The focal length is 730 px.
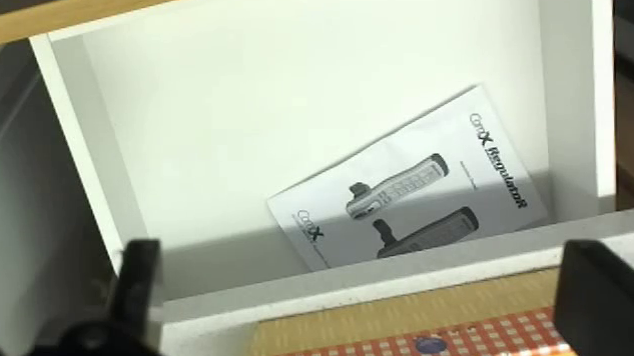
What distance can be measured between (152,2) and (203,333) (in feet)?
0.791

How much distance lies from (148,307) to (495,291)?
411mm

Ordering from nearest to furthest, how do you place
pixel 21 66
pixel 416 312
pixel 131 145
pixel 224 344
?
pixel 416 312 < pixel 224 344 < pixel 131 145 < pixel 21 66

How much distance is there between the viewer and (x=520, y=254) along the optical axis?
1.723ft

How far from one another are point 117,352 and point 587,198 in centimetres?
54.9

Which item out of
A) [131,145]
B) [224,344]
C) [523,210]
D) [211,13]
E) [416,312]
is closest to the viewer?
[416,312]

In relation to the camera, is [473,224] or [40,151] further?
[40,151]

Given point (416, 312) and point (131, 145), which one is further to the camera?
point (131, 145)

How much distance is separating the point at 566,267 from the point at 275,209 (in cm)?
51.9

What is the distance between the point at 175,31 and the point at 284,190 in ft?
0.574

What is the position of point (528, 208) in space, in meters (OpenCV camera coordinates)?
(0.185, 0.027, 0.689)

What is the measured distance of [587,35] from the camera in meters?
0.538

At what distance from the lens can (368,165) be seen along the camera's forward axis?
0.662 metres

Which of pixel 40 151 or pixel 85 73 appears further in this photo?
pixel 40 151

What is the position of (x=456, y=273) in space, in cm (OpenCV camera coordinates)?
(9.4, 6.6, 52.6)

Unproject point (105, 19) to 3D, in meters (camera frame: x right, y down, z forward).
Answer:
(-0.143, -0.108, 0.483)

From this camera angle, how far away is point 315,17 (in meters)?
0.598

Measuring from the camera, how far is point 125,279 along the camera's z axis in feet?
0.432

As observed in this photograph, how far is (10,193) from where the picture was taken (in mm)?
671

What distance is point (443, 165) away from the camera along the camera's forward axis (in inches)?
26.24

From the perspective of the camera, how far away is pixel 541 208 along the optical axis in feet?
2.258

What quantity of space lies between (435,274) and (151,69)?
0.928ft

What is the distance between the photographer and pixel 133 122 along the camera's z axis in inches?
24.72
